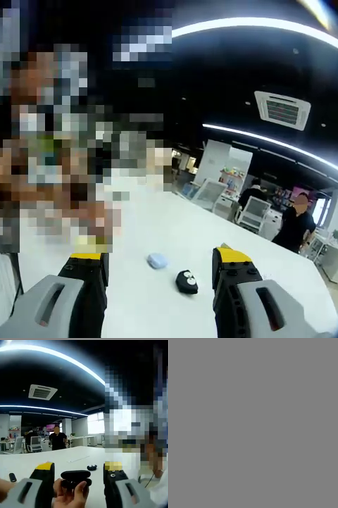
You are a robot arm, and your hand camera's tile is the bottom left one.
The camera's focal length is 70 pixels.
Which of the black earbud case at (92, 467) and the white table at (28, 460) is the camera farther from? the white table
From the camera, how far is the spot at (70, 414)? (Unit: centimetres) 566.8 centimetres
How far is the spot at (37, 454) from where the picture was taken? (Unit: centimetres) 82.1 centimetres
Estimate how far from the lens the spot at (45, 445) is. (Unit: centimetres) 276.0 centimetres
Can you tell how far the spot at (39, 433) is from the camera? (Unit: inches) 202.9 inches
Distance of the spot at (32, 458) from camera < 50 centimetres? no
